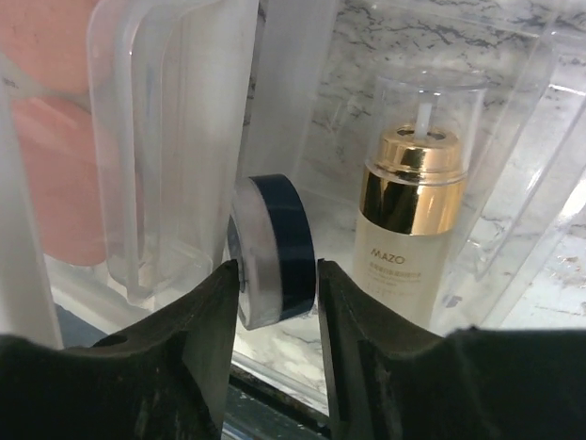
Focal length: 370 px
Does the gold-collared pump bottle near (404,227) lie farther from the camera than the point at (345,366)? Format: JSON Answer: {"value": true}
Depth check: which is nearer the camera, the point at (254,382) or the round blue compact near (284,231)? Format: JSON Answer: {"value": "round blue compact near (284,231)"}
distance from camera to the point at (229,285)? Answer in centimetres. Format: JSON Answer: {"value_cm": 12.5}
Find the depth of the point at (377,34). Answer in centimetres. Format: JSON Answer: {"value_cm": 14.3}
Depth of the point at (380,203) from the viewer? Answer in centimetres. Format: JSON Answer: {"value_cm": 13.2}
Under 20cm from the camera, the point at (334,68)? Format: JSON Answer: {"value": true}
